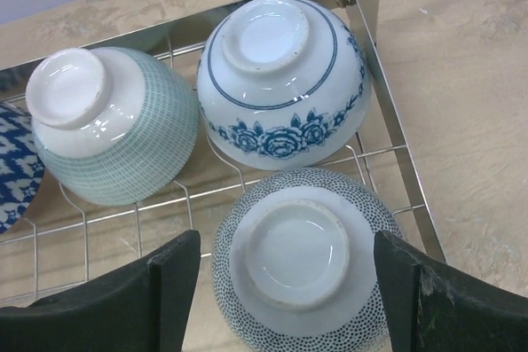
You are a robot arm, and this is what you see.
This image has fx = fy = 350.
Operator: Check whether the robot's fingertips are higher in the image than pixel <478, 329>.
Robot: Yep
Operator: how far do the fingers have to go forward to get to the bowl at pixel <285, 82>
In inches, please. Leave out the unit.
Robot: 3.3
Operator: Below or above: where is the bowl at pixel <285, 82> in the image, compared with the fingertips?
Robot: Above
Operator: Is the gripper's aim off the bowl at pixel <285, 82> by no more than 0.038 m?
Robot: Yep
